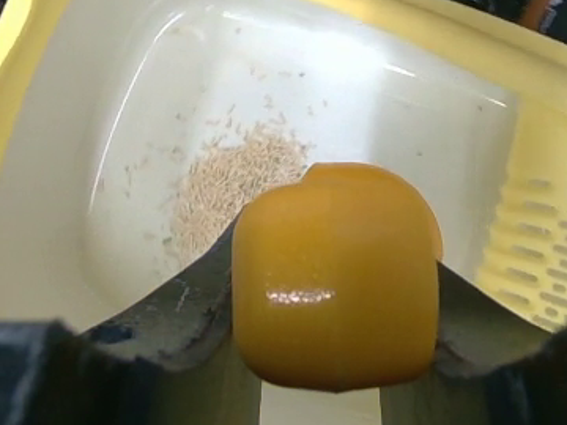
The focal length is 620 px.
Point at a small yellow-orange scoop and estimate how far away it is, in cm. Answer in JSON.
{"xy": [336, 251], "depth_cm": 7.4}
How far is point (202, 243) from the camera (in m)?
0.423
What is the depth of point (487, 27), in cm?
31.8
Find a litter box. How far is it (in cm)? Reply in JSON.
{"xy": [151, 41], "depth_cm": 43.1}
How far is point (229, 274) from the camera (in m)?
0.099
